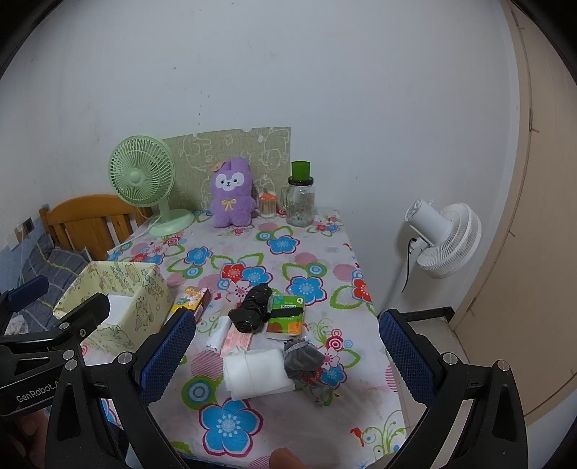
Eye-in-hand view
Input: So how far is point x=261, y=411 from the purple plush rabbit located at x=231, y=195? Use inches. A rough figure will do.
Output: roughly 22 inches
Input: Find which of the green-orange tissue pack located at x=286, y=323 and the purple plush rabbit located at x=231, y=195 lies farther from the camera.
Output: the purple plush rabbit
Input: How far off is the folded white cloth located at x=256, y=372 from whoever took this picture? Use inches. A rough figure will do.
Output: roughly 11 inches
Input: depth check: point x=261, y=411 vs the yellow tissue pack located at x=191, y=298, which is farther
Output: the yellow tissue pack located at x=191, y=298
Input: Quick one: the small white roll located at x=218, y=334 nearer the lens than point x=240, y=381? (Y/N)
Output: N
